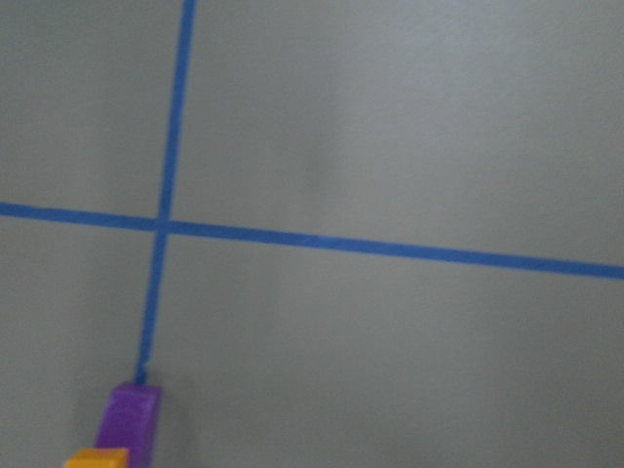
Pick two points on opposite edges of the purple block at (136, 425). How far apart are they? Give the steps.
Physical span ~ 3.4 cm
Edges: (103, 420), (155, 429)
Span in pixels = sqrt((155 - 103)**2 + (429 - 420)**2) = 53 px
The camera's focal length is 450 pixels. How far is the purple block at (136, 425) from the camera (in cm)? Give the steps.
Depth = focal length * physical span / span in pixels = 450 * 3.4 / 53 = 28.9 cm
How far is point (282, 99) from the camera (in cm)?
34.1
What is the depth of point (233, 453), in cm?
32.7
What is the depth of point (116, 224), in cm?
33.7
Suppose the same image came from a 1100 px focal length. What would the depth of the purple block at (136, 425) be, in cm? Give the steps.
Depth = focal length * physical span / span in pixels = 1100 * 3.4 / 53 = 70.6 cm
